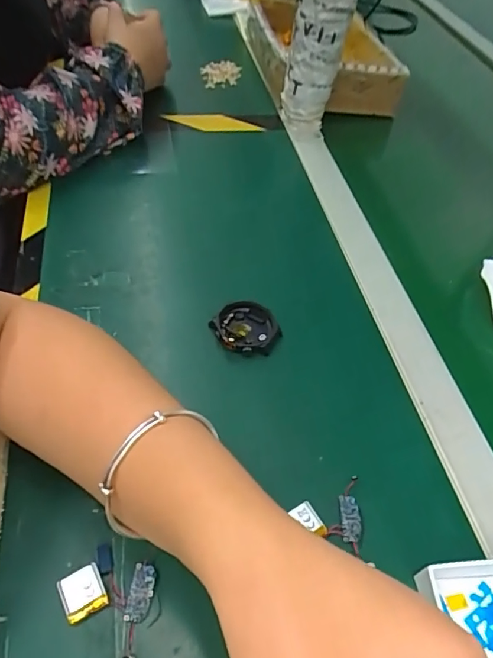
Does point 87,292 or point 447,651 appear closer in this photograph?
point 447,651

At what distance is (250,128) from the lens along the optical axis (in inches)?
23.83

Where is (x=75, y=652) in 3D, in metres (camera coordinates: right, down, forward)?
(-0.089, 0.167, 0.243)

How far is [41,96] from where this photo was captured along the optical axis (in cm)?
47.8

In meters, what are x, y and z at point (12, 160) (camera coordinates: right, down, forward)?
(-0.222, -0.161, 0.448)

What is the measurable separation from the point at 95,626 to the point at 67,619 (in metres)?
0.016

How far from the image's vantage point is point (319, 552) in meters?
0.164

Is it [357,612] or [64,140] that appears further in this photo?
[64,140]

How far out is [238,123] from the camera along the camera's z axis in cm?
60.3

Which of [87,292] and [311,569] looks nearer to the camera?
[311,569]

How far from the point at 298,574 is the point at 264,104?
725 millimetres

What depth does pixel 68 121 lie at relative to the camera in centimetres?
48.9

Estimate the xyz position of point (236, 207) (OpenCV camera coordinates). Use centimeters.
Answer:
(-1.1, -13.7, 53.5)

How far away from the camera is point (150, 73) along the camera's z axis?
2.295 ft

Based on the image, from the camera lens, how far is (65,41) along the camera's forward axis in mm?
679

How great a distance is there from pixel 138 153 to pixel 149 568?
17.91 inches

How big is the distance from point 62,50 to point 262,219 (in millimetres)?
439

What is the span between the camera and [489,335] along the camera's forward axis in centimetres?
43.5

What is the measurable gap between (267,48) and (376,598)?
2.350 feet

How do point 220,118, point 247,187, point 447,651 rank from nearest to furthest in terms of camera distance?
point 447,651 < point 247,187 < point 220,118

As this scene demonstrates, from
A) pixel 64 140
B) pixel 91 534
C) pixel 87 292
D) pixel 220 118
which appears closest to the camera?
pixel 91 534

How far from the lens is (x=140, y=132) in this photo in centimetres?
55.2

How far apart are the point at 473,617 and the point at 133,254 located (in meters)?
0.373
